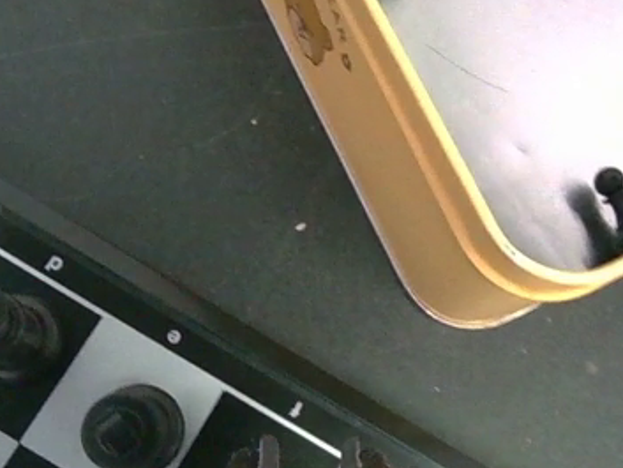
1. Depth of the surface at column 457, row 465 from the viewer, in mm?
158 millimetres.
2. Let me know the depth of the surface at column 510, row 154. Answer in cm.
19.7 centimetres from the camera.
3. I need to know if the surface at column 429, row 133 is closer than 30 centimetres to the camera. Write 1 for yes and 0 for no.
1
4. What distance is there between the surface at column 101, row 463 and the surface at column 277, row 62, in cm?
12.3 centimetres or so.
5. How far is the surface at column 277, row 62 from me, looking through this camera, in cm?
Approximately 19.7 centimetres.
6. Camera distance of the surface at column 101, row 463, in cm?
I'd estimate 11.3 centimetres.
